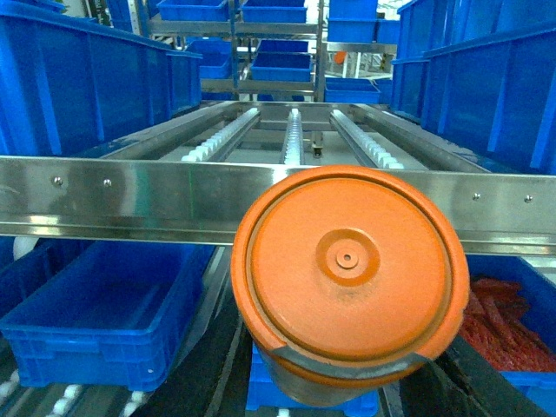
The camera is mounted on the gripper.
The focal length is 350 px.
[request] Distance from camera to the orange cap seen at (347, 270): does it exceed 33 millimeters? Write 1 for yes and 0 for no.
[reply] 1
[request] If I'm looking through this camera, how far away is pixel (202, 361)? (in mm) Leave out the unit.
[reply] 64
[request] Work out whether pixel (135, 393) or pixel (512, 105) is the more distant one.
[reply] pixel (135, 393)
